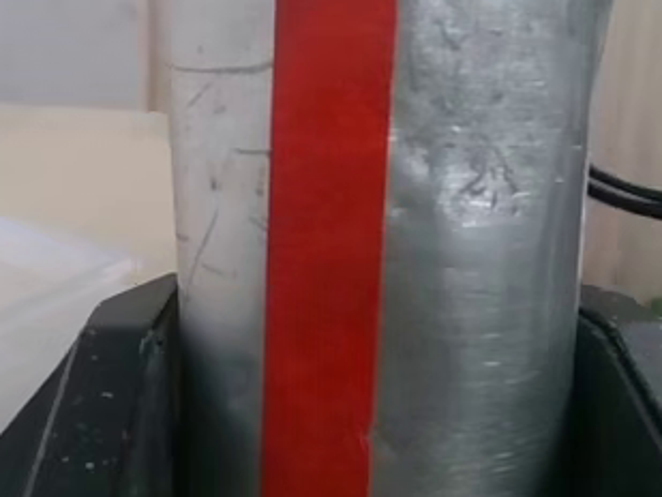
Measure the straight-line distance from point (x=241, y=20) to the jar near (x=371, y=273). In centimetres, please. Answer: 2.3
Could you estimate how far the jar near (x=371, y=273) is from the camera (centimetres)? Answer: 6.9
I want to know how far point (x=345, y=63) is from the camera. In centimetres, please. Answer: 6.7
